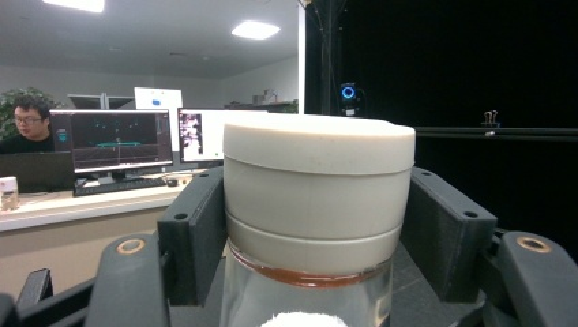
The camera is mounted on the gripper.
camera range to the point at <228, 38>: 414.0 centimetres
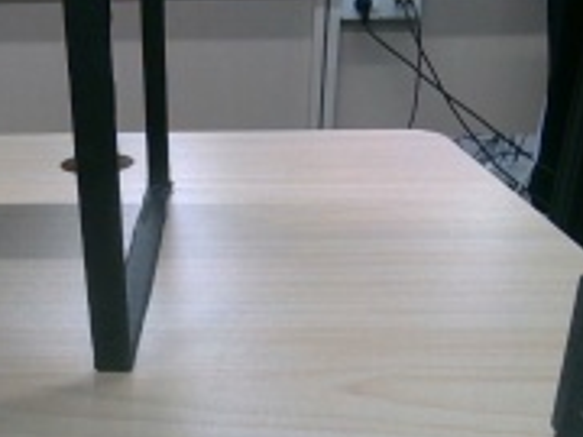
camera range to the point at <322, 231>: 41.2 centimetres
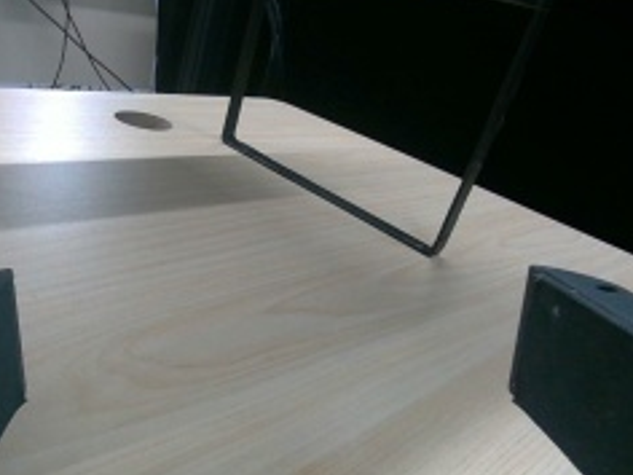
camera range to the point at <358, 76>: 119.7 centimetres
